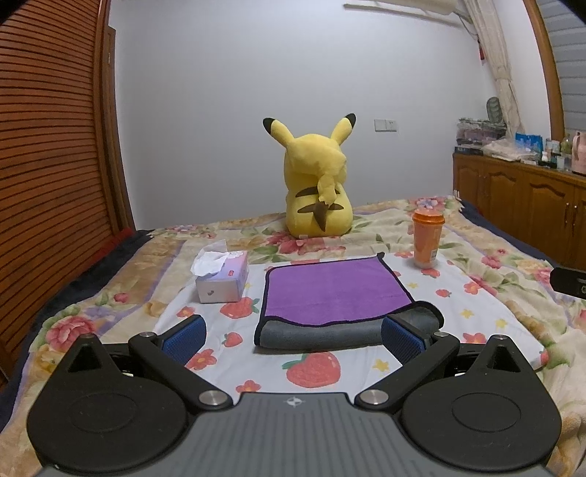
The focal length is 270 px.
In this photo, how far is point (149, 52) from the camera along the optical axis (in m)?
1.40

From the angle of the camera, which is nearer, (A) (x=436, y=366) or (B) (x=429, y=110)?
(A) (x=436, y=366)

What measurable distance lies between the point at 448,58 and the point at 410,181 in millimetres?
1149

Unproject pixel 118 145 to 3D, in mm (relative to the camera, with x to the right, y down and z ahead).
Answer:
(-1333, -812, 1606)

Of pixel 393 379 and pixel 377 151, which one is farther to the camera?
pixel 377 151

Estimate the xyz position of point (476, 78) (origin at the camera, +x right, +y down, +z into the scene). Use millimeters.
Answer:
(1504, -1464, 1547)

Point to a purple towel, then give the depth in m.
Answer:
(335,288), 0.570 m

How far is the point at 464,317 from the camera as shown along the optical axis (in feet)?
1.39

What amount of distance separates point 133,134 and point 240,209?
1041 millimetres

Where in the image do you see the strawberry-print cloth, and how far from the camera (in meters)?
(473, 312), 0.432 meters

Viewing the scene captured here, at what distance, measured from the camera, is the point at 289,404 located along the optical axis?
0.06m

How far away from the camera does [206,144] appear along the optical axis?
5.667ft

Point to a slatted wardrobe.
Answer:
(48, 164)

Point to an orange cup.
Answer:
[427, 238]

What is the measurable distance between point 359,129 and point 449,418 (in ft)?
6.51

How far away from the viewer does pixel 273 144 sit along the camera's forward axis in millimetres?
1763

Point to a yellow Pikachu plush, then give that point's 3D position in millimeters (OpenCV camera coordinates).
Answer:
[317, 183], at (69, -233, 881)

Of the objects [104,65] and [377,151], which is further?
[377,151]

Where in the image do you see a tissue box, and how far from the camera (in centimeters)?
[222, 279], 53.7 centimeters

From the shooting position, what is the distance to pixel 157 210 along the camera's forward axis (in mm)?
1877

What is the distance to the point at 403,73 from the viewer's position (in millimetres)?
1586

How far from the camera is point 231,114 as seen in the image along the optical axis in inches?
65.49

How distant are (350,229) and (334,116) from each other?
112.5 centimetres
